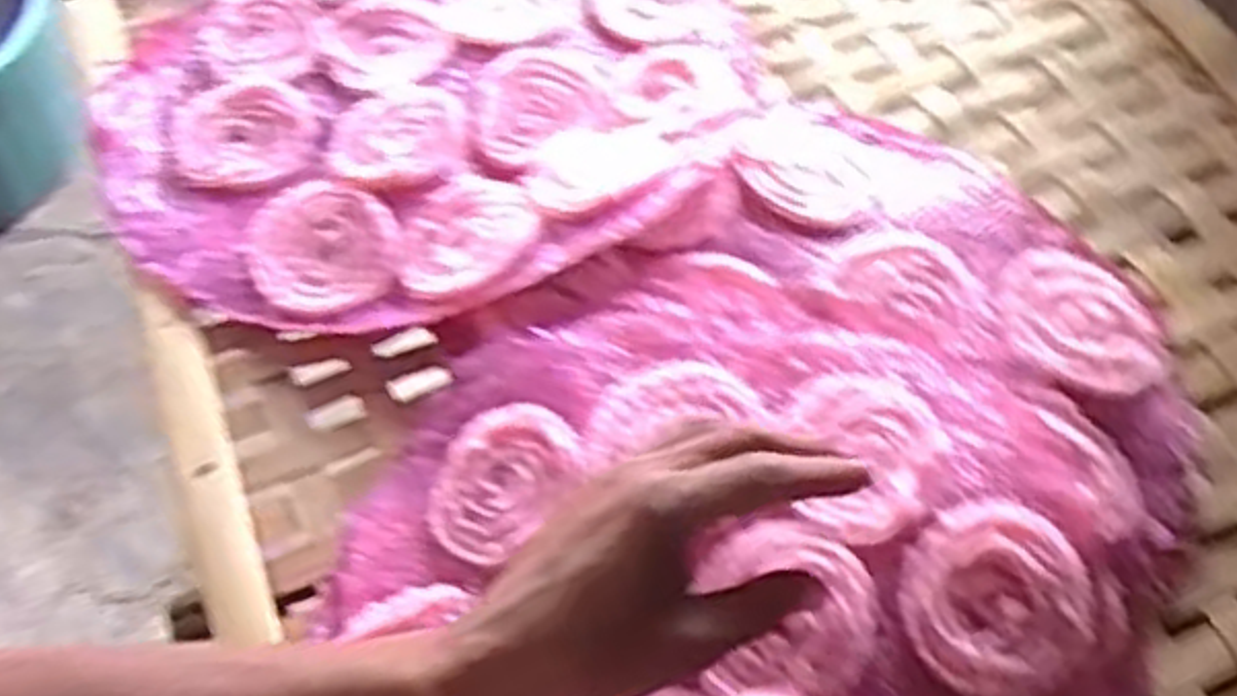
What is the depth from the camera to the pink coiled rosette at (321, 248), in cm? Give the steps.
Edges: (243, 248), (396, 248)
Physical size parallel to the image plane ≈ 7.9 cm
Apparent size = 396 − 243 = 153 px
Focal length ≈ 1300 px
Depth = focal length × physical size / apparent size = 1300 × 7.9 / 153 = 67.1 cm
